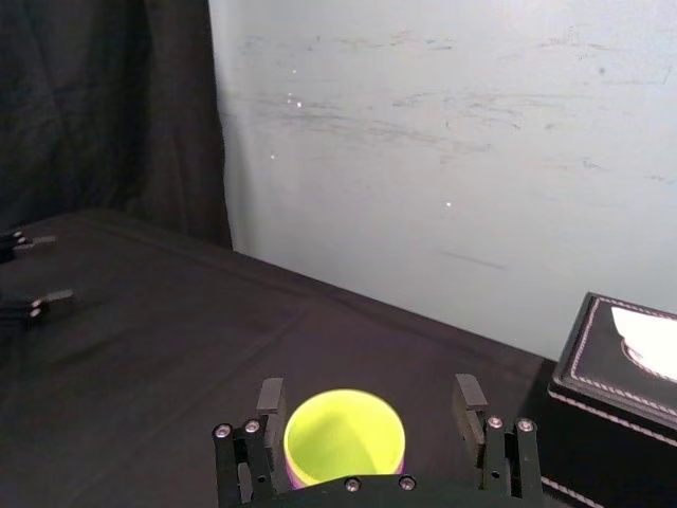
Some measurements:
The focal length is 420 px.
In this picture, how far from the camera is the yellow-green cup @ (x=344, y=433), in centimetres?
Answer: 24.5 cm
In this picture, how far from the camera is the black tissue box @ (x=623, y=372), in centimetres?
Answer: 25.4 cm
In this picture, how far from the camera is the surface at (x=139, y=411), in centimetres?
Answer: 35.4 cm
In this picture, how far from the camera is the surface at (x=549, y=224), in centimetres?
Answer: 60.3 cm
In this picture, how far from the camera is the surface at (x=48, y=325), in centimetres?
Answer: 46.7 cm
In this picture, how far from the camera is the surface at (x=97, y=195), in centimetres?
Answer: 80.4 cm
